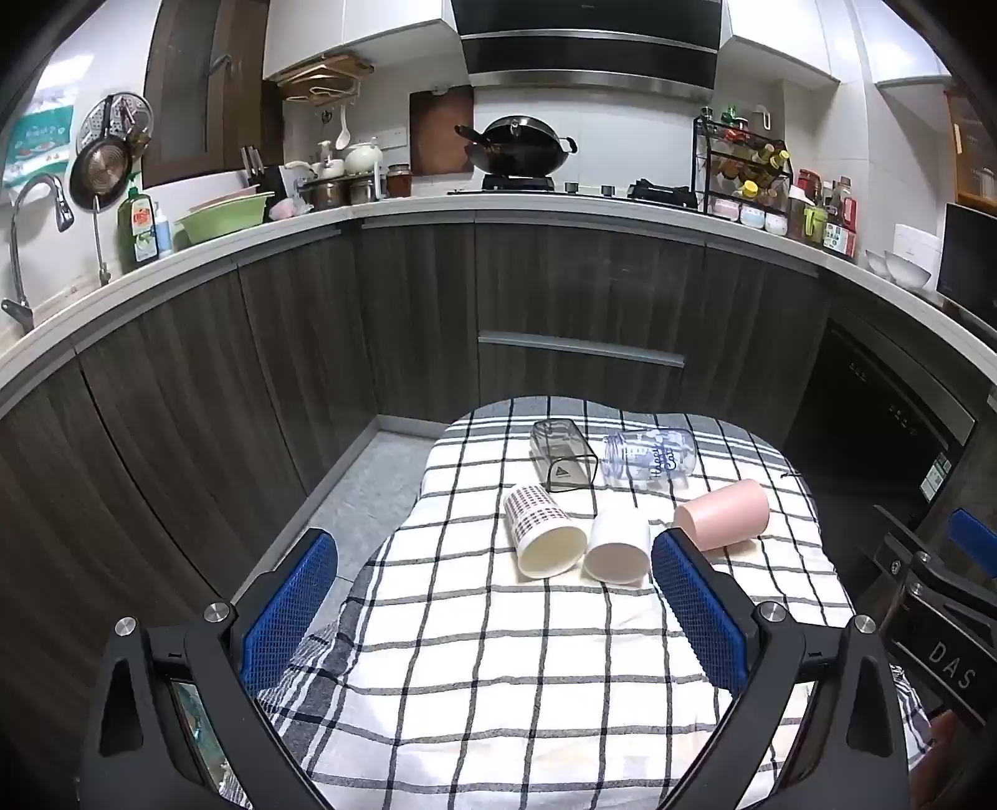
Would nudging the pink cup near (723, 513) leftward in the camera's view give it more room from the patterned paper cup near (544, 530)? no
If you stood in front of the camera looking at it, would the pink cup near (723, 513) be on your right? no
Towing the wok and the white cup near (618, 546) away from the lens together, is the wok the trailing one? no
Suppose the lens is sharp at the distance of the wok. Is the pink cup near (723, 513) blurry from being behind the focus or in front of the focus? in front of the focus
